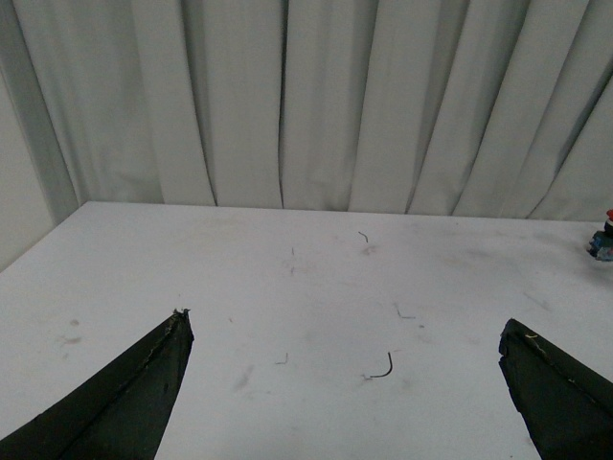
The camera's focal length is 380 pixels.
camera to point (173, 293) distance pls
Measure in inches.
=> 19.7
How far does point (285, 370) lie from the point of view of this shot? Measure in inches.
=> 15.8
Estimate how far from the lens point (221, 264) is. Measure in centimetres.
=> 55.6
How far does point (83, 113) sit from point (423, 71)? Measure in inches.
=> 20.5
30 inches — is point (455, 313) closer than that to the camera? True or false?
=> true
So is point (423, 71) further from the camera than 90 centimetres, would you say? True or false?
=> false
